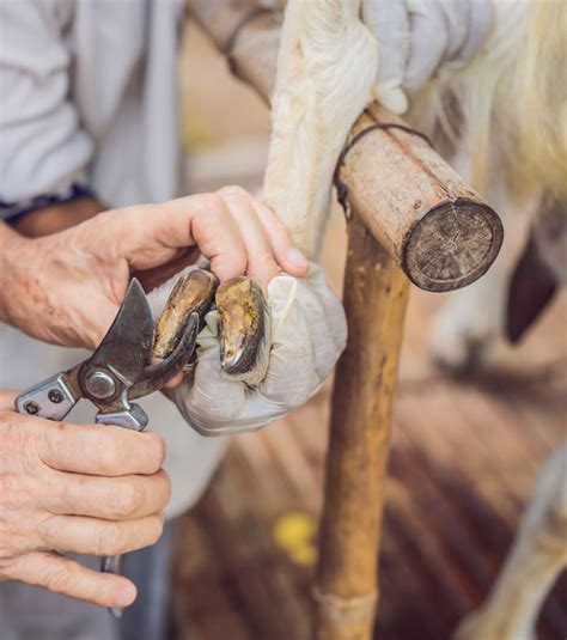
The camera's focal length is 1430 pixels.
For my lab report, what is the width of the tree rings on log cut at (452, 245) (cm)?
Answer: Somewhere near 6.3 centimeters.
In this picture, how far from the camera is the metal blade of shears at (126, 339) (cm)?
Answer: The depth is 86.8 centimeters.
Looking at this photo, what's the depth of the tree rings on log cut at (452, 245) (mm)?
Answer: Approximately 834 millimeters.
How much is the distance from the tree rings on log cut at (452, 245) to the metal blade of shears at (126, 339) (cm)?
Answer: Around 20.5 centimeters.
